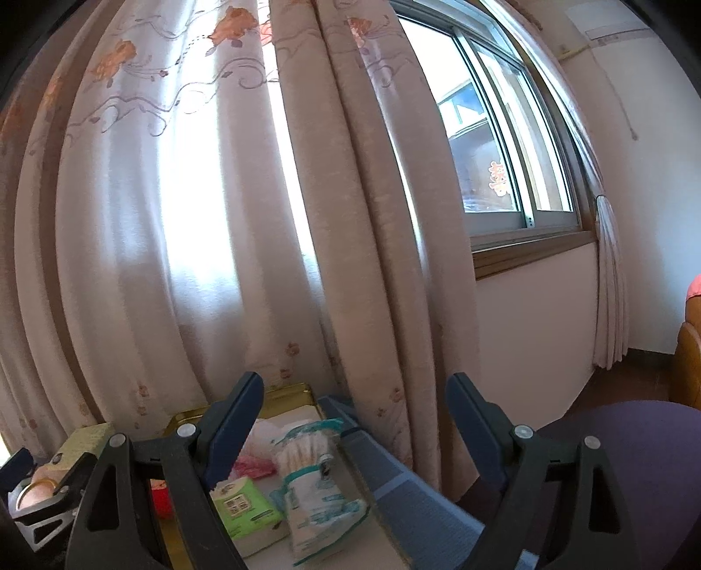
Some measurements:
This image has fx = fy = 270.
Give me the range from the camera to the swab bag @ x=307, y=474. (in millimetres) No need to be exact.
159 millimetres, roughly.
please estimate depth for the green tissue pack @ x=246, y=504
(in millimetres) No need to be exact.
Roughly 155 millimetres from the viewpoint.
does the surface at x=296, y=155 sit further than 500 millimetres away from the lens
no
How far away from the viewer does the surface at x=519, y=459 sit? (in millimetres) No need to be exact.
Somewhere near 57 millimetres.
